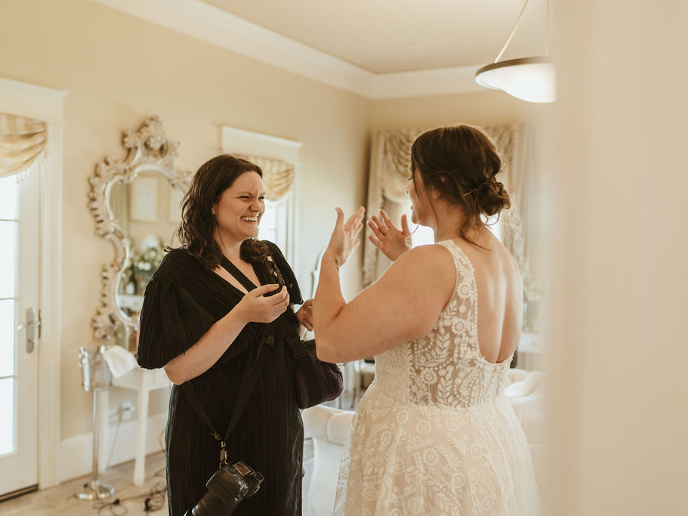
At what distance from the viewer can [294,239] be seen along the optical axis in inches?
219

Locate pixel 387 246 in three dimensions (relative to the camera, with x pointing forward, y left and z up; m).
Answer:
(1.60, -0.12, 0.03)

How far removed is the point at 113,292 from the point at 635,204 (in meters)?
3.91

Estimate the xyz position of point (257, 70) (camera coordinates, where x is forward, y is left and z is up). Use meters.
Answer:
(5.12, 0.72, 1.57)

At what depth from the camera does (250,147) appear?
5.03 metres

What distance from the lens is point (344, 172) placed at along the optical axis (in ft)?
20.6

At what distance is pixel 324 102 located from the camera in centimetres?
591

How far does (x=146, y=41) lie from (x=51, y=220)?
140 cm

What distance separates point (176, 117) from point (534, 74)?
4.17m

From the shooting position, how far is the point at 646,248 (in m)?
0.45

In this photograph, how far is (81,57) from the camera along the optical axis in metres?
3.73

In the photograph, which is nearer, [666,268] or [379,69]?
[666,268]

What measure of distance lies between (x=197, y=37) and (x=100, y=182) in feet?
4.66

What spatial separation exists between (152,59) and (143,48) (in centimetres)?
9

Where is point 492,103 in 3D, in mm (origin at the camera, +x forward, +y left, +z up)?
(5867, -1441, 1498)

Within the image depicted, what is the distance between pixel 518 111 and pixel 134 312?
3751 millimetres

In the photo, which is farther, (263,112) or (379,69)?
(379,69)

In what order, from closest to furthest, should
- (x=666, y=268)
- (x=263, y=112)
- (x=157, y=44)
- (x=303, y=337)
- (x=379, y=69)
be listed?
1. (x=666, y=268)
2. (x=303, y=337)
3. (x=157, y=44)
4. (x=263, y=112)
5. (x=379, y=69)

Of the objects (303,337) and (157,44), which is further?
(157,44)

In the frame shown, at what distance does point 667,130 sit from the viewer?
448 millimetres

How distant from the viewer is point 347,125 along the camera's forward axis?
6267 millimetres

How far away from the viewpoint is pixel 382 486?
50.9 inches

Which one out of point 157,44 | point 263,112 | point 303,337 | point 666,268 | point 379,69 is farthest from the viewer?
point 379,69
